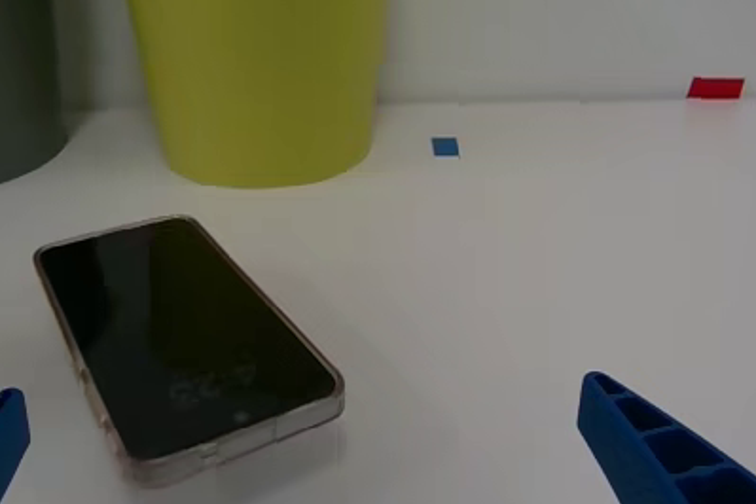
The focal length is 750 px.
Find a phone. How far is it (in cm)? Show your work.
Location: (175, 357)
Edge pixels: (78, 376), (269, 301)
Apparent size = √((269 - 78)² + (376 - 301)²) = 205 px
Actual size ≈ 7.8 cm
Distance from the camera = focal length · actual size / apparent size = 750 · 7.8 / 205 = 28.5 cm
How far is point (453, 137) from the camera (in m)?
0.573
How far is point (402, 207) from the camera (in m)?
0.466
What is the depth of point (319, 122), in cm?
48.7
